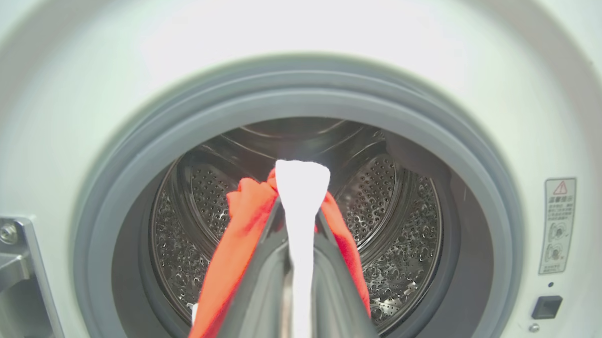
1. Where along the depth axis is the point at [531, 210], counting from the camera? Reply in plain English.
That's 0.153 m.
2. How much distance separates the camera from the point at [420, 72]? Reply in plain English.
That's 0.123 m.
3. Report the depth value at the point at [514, 324]. Reply in plain English.
0.180 m.
4. Depth to the point at [437, 121], please. Reply in plain English.
The depth is 0.129 m.
5. What is the distance between the camera and the point at [54, 298]? Reply in plain English.
Roughly 0.143 m.
6. Camera distance of the point at [289, 106]? Reply in plain English.
0.125 m.
7. Where along the depth axis is the point at [530, 71], counting from the camera? Reply in plain English.
Roughly 0.126 m from the viewpoint.
